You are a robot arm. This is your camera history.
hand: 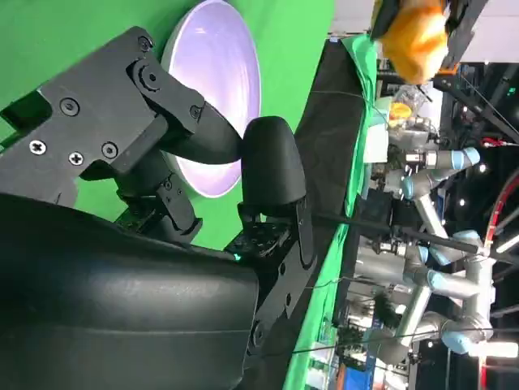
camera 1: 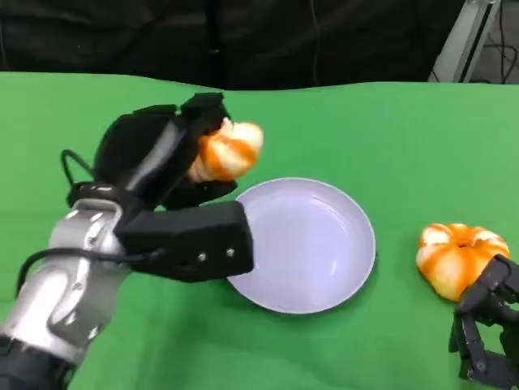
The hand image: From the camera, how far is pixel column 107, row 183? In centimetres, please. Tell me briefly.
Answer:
That's 23.6 centimetres.
